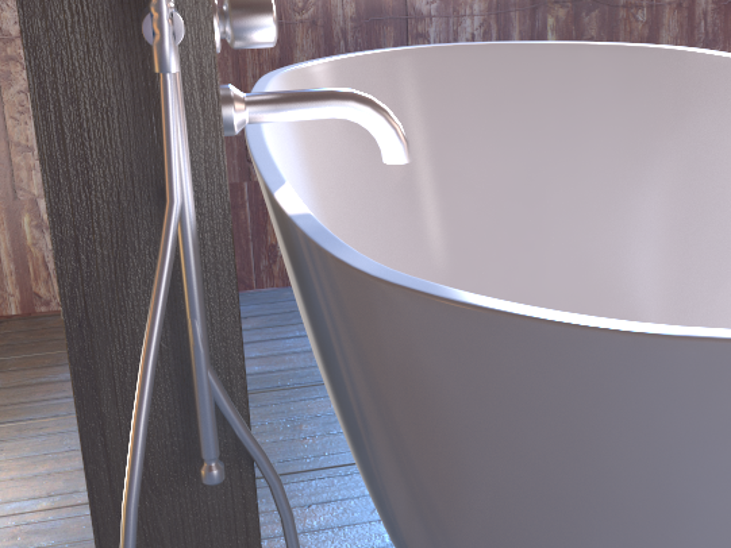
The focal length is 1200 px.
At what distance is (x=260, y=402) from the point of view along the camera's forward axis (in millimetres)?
2509

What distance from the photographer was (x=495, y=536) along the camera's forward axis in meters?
1.25

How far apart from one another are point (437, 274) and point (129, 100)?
59.1 inches

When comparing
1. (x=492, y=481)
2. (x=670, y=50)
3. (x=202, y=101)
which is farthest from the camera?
(x=670, y=50)

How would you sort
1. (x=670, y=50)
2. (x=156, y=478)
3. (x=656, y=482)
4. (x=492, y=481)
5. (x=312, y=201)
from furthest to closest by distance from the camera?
(x=670, y=50), (x=312, y=201), (x=156, y=478), (x=492, y=481), (x=656, y=482)

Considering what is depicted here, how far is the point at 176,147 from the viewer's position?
1.22m

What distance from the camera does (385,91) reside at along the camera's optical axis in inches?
107

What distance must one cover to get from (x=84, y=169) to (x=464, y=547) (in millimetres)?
575

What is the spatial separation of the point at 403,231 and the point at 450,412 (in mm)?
1528

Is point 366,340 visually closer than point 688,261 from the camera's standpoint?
Yes

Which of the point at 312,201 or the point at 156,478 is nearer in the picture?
the point at 156,478

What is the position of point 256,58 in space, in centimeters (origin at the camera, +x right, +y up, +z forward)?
(-27, 54, 306)

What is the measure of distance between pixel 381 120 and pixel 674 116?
1.35 m

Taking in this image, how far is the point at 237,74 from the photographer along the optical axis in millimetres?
3064

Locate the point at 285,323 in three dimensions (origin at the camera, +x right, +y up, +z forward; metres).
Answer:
(-0.19, -0.12, 2.96)

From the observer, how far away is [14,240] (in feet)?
10.1

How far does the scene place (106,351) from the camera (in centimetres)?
135

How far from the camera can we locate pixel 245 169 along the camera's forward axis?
314 cm

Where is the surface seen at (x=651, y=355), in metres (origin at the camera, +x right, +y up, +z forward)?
(0.24, -0.07, 0.99)

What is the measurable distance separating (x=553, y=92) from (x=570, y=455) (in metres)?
1.78

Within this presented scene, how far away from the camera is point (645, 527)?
112 centimetres

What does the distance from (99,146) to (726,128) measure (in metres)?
1.58

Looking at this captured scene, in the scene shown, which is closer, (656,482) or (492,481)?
(656,482)
